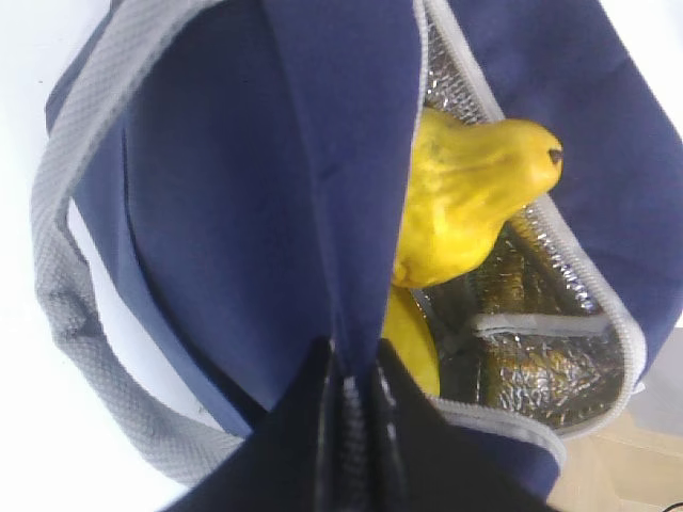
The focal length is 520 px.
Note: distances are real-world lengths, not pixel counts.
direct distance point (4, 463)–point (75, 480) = 33 millimetres.
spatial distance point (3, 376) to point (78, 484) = 65 millimetres.
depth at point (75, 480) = 261 millimetres.
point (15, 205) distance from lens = 266 millimetres.
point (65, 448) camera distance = 261 millimetres.
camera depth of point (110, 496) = 266 millimetres.
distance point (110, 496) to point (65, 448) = 33 millimetres.
